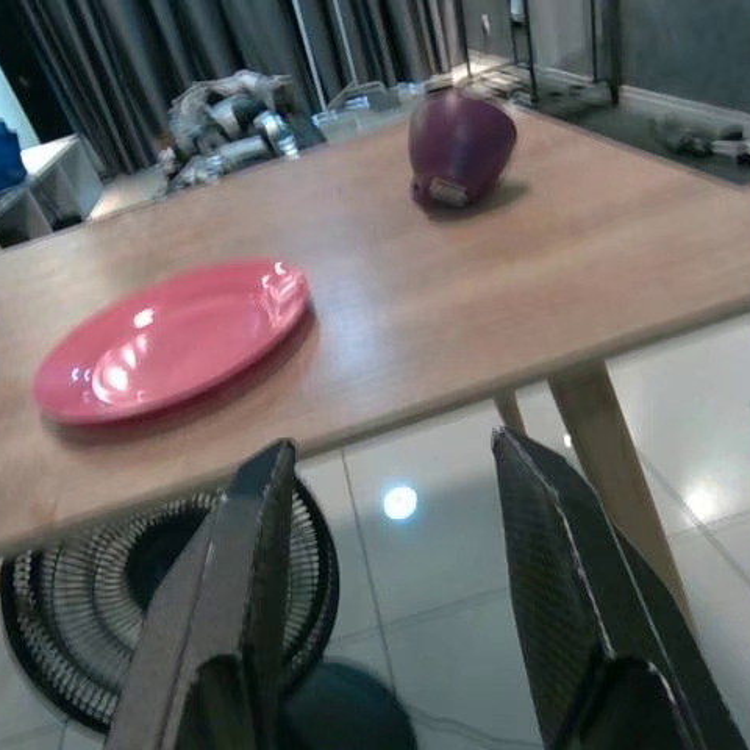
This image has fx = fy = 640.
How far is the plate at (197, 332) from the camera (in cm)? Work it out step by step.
True span ≈ 20.4 cm
Edges: (36, 399), (307, 287)
Span in the image = √((307 − 36)² + (399 − 287)²) = 293 px
Distance from the camera = focal length × true span ÷ span in the image = 640 × 20.4 ÷ 293 = 44.6 cm
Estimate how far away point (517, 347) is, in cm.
34.3
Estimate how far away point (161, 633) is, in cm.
6.9
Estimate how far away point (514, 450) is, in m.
0.101
